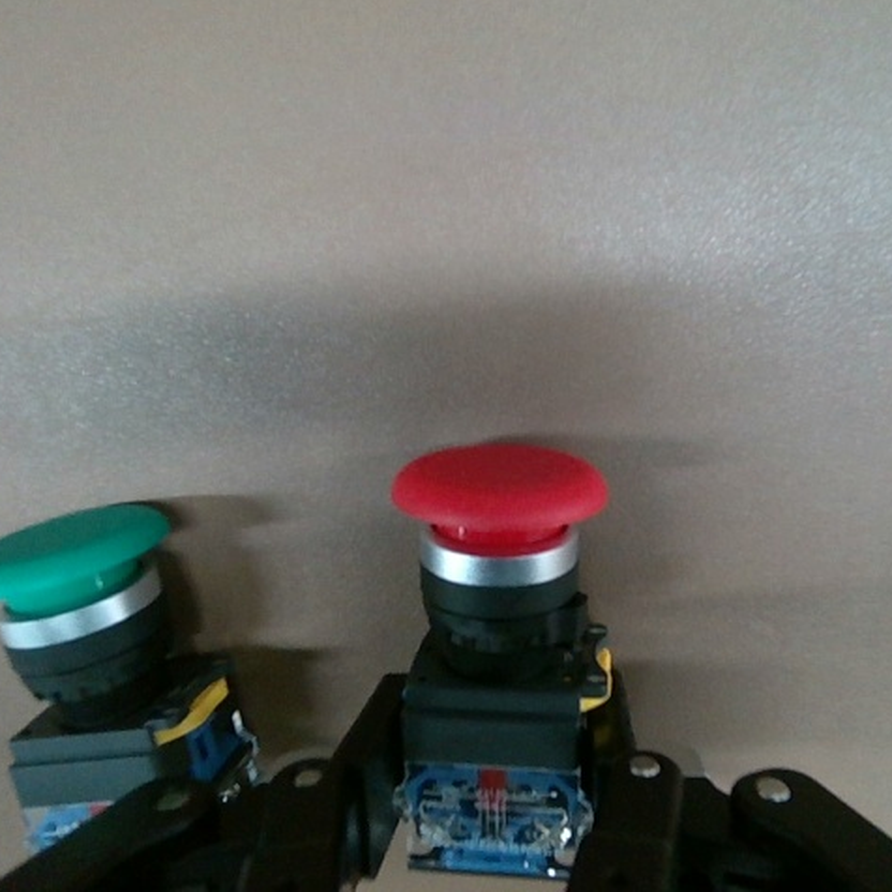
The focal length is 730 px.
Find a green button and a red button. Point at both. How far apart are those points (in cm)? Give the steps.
Green button: at (68, 563), depth: about 13.8 cm
Red button: at (501, 499), depth: about 12.4 cm
Offset in the image plane: about 8.5 cm
Depth offset = 13.8 - 12.4 = 1.4 cm
Straight-line distance = sqrt(offset in the image plane^2 + depth offset^2) = sqrt(8.5^2 + 1.4^2) = 8.6 cm
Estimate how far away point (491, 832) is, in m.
0.131
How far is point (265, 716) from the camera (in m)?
0.172
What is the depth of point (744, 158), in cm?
13.7
